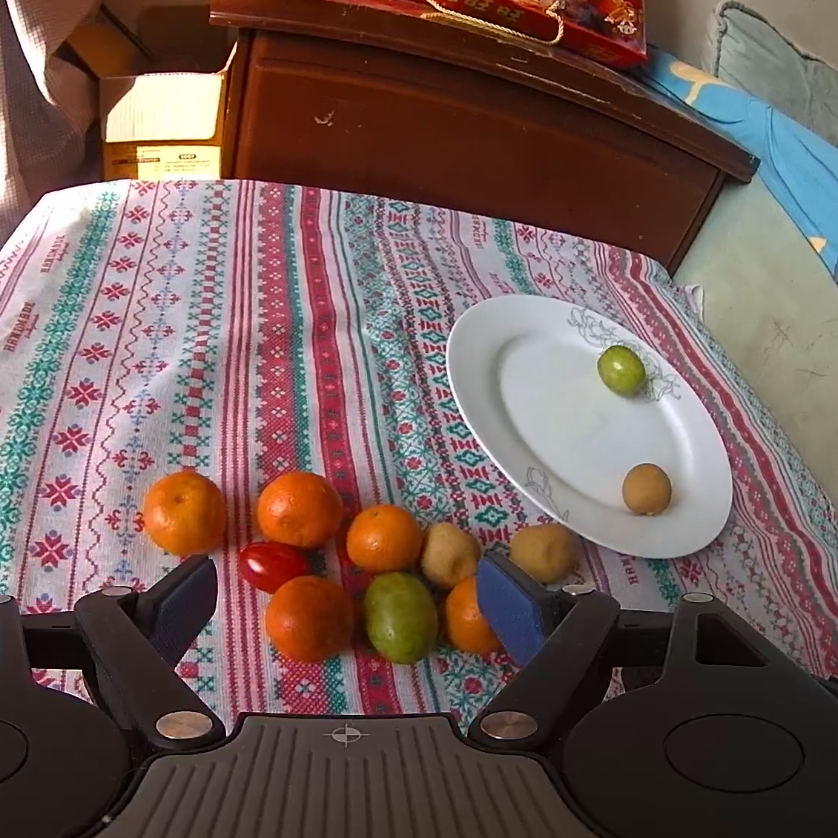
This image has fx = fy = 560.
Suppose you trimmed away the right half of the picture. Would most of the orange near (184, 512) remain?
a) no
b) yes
b
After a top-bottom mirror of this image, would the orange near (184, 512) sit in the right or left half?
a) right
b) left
b
